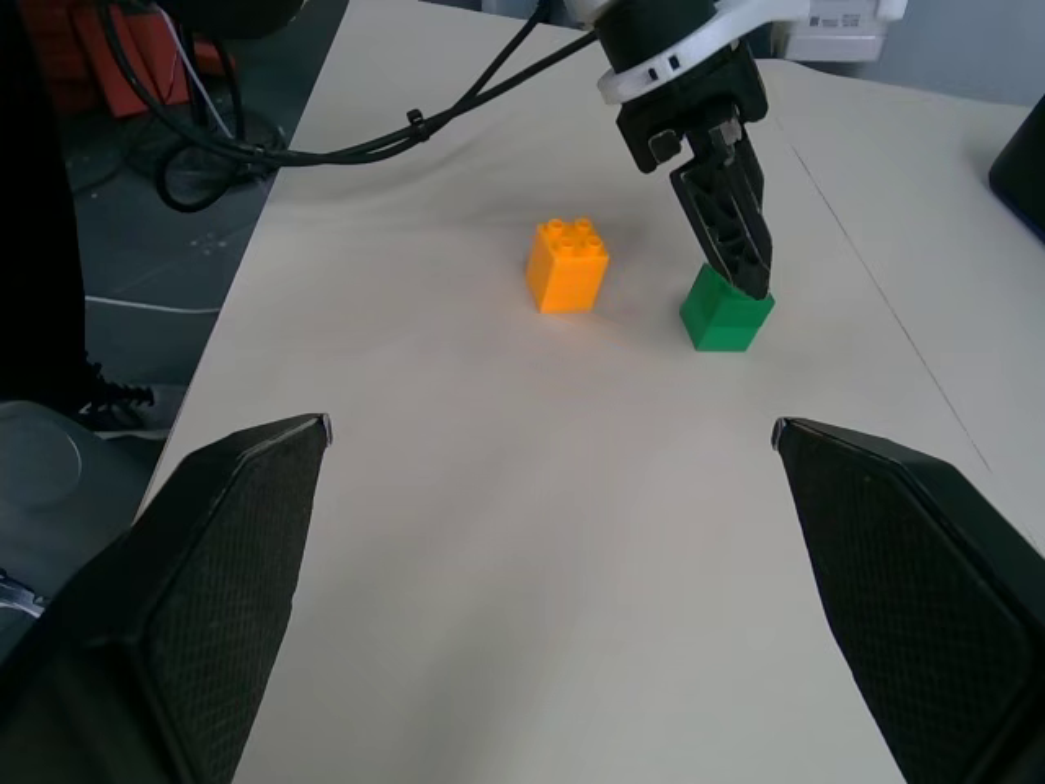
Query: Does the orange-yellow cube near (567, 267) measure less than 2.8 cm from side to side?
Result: No.
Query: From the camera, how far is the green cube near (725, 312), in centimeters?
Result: The green cube near (725, 312) has a depth from the camera of 33.2 cm.
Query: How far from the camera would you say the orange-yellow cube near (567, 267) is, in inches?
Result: In this image, the depth of the orange-yellow cube near (567, 267) is roughly 12.9 in.
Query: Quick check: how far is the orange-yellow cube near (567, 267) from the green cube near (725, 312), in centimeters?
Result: The direct distance between the orange-yellow cube near (567, 267) and the green cube near (725, 312) works out to 8.5 cm.
